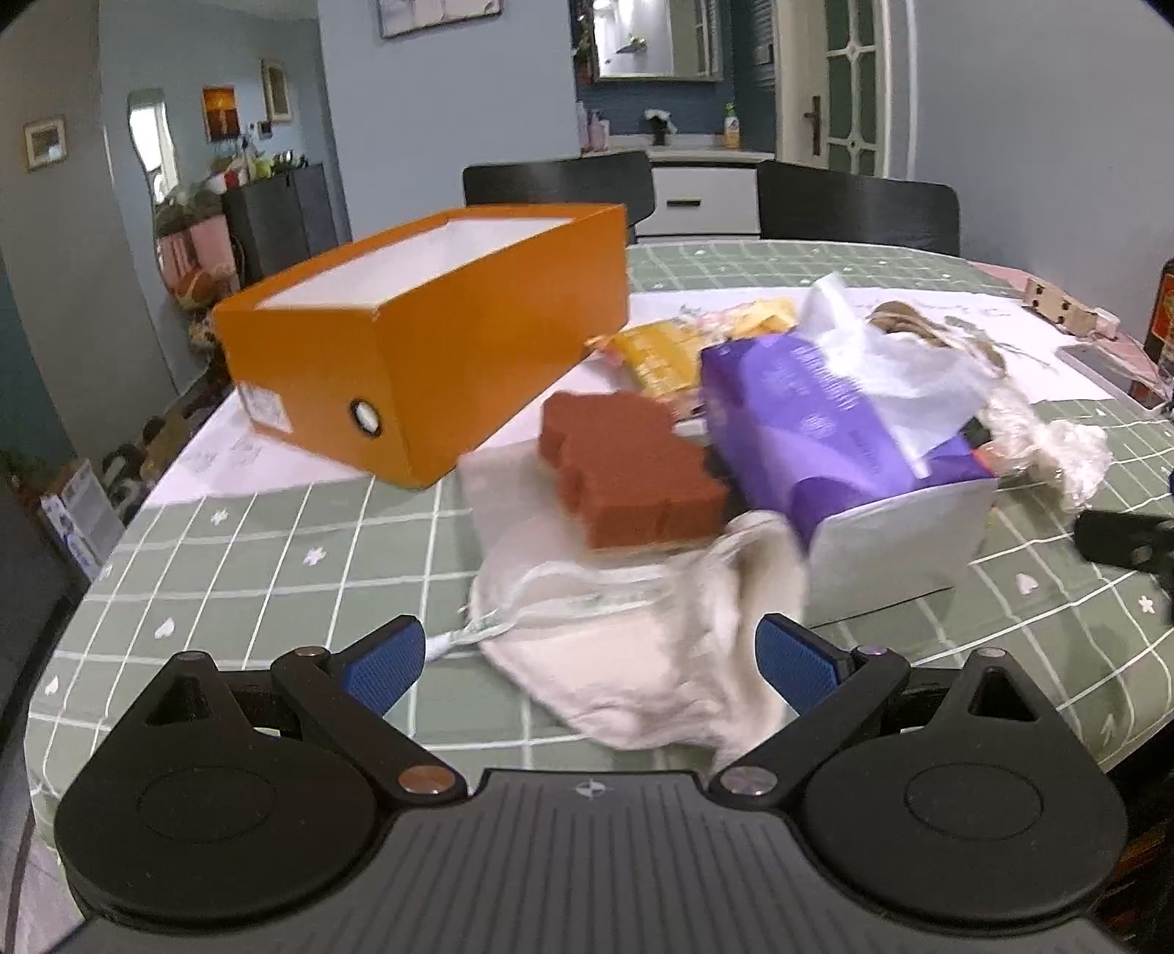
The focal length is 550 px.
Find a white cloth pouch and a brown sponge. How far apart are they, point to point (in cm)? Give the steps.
White cloth pouch: at (646, 654), depth ≈ 21.3 cm
Brown sponge: at (632, 470), depth ≈ 25.0 cm
Difference in the image plane ≈ 7.5 cm
Depth difference = 25.0 − 21.3 = 3.7 cm
Straight-line distance = √(difference in the image plane² + depth difference²) = √(7.5² + 3.7²) = 8.4 cm
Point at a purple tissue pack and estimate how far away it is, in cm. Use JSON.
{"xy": [830, 426], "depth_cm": 20.9}
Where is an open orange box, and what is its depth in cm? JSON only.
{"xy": [434, 323], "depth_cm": 28.4}
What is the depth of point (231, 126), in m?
2.275
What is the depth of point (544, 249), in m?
0.354
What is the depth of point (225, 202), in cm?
214.5
